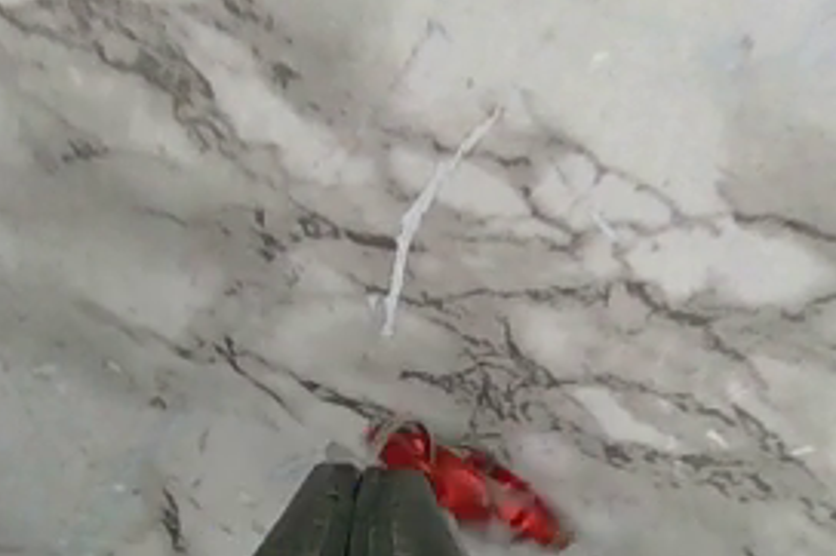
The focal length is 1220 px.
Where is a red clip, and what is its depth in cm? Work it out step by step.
Pixel: (477, 489)
Endpoints: (391, 427), (557, 548)
Apparent size = √((557 − 391)² + (548 − 427)²) = 205 px
Physical size ≈ 3.5 cm
Depth = focal length × physical size ÷ apparent size = 1220 × 3.5 ÷ 205 = 20.8 cm
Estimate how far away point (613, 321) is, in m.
0.207
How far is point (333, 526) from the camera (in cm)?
11.8
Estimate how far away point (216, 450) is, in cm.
20.5
